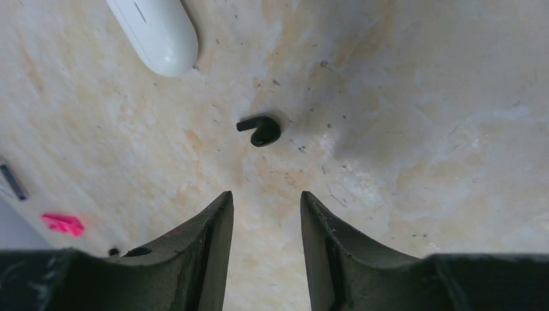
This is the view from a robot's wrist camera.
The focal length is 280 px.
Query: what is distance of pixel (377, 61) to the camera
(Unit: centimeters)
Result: Estimated at 12.3 cm.
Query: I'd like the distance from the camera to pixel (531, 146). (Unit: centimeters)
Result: The camera is 11.1 cm from pixel (531, 146).
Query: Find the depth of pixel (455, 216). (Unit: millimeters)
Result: Roughly 142 mm.
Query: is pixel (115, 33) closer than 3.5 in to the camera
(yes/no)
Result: no
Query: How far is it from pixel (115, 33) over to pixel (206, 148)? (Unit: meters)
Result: Best guess: 0.101 m.
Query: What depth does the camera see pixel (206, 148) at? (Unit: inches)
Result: The camera is 8.2 in from pixel (206, 148).
